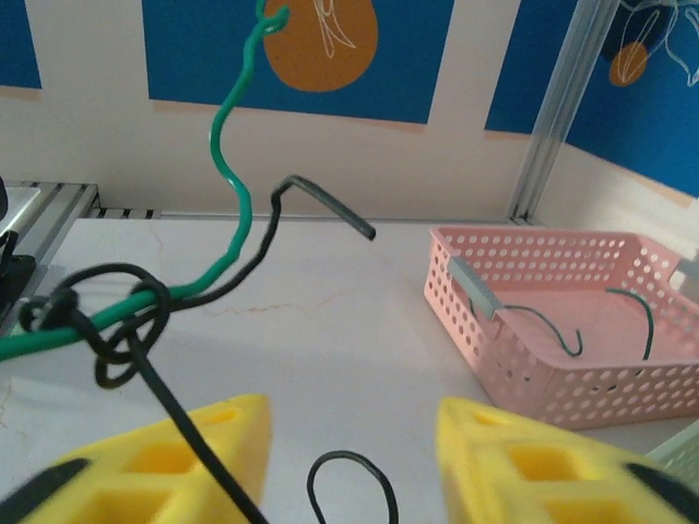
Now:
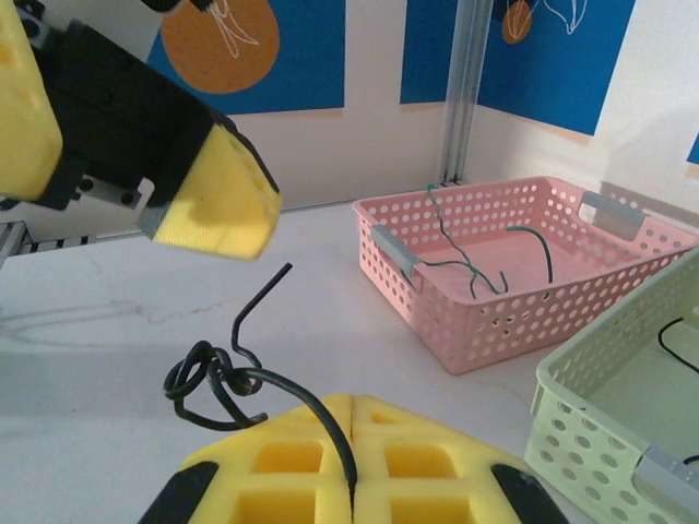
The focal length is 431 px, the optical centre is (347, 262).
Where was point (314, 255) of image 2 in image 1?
[375, 273]
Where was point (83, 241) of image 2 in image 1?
[148, 215]
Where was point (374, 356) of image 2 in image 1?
[431, 396]
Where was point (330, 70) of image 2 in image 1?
[421, 84]
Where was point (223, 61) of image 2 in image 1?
[317, 59]
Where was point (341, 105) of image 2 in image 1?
[424, 121]
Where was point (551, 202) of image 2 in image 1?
[637, 262]
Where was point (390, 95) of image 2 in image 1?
[476, 119]
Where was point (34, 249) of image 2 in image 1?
[101, 214]
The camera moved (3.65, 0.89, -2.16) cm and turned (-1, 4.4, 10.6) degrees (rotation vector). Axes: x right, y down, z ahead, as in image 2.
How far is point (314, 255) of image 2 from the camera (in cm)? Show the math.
Same point in image 1: (375, 273)
Lens distortion: small
Without the rotation = (375, 273) rotated by (1, -4.4, -10.6) degrees = (343, 263)
Shift in x = 343 - 314 = 29 px
Pixels from centre = 343 - 347 = -4 px
Depth = (focal length * move right - pixels from centre * move ahead) / shift = (431 * 3.65 - (-4) * (-2.16)) / 29 = (1573.15 - 8.64) / 29 = 1564.51 / 29 = 53.9 cm
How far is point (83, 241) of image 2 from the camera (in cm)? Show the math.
Same point in image 1: (148, 215)
Lens distortion: small
Without the rotation = (148, 215) rotated by (1, -4.4, -10.6) degrees = (100, 248)
Shift in x = 100 - 83 = 17 px
Pixels from centre = 100 - 347 = -247 px
Depth = (focal length * move right - pixels from centre * move ahead) / shift = (431 * 3.65 - (-247) * (-2.16)) / 17 = (1573.15 - 533.52) / 17 = 1039.63 / 17 = 61.2 cm
